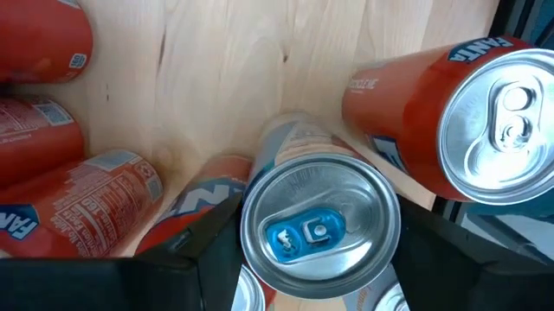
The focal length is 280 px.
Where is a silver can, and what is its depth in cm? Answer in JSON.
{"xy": [495, 142], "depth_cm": 9.4}
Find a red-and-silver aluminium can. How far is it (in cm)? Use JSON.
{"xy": [448, 106], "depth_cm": 9.2}
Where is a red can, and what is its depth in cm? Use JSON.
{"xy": [41, 137], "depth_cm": 16.7}
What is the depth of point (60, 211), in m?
0.12
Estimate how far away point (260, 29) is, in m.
0.19
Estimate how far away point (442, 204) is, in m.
0.23
